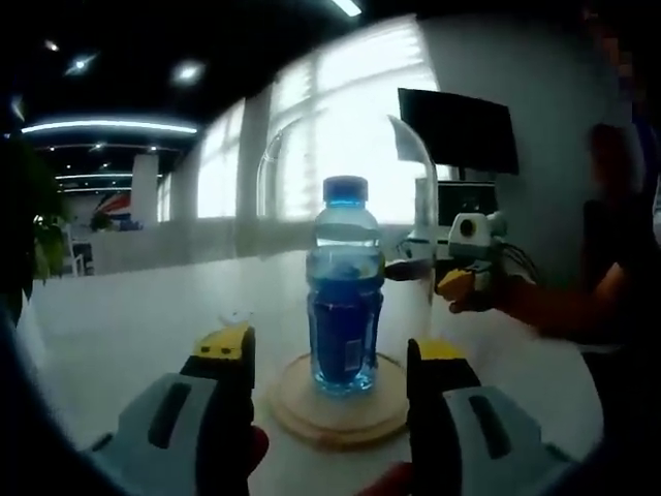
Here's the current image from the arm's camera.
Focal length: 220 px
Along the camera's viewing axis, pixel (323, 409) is 16.2 cm out.
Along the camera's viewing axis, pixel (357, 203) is 17.6 cm out.
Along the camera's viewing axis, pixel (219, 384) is 5.7 cm out.
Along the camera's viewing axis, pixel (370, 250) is 16.9 cm out.
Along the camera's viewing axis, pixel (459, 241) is 29.4 cm out.
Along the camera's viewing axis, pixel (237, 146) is 266.2 cm out.
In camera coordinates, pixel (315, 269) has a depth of 17.5 cm.
